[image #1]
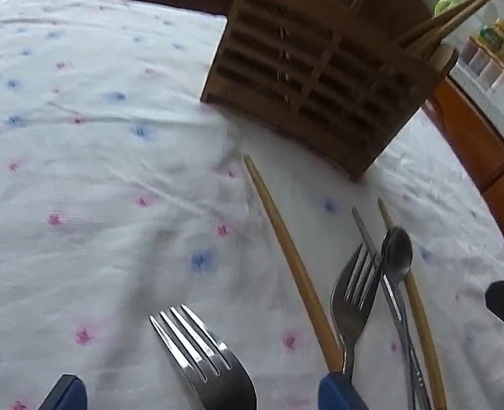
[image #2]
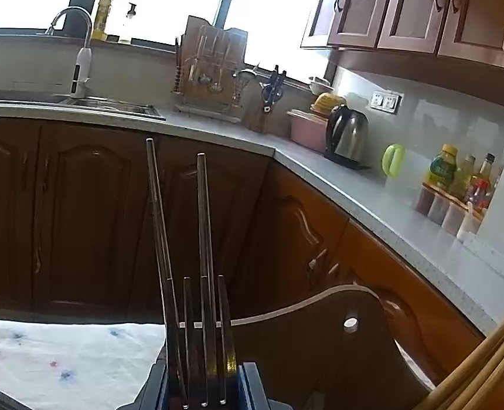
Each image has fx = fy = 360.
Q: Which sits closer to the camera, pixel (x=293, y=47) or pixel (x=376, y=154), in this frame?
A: Pixel (x=376, y=154) is the nearer one.
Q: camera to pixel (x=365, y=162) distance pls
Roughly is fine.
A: Its depth is about 152cm.
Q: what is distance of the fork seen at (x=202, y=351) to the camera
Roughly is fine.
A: The depth is 11cm.
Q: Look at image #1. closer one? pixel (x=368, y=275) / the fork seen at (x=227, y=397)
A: The fork seen at (x=227, y=397) is nearer the lens.
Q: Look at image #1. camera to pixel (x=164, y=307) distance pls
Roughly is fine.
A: Looks like 19cm.
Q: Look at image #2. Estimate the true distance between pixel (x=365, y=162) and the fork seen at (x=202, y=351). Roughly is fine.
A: Best guess: 152cm.
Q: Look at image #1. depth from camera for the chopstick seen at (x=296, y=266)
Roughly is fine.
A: The depth is 24cm.
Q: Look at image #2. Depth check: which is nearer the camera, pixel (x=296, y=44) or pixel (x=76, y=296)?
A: Pixel (x=76, y=296) is in front.
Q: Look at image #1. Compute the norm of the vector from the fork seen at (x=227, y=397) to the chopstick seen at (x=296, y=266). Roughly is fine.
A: About 11cm, straight-line.
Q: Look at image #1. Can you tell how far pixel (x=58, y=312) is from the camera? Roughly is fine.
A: Estimated at 16cm.
